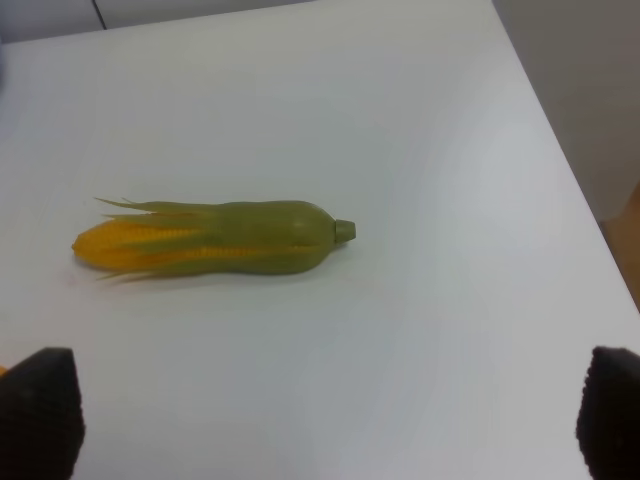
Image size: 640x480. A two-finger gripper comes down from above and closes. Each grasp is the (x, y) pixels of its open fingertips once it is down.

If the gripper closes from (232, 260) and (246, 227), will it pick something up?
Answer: No

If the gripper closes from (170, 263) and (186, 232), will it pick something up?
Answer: No

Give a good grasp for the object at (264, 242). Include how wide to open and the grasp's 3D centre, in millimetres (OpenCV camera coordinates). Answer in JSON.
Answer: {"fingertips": [[207, 293], [236, 199]], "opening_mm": 85, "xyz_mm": [-73, 2, 448]}

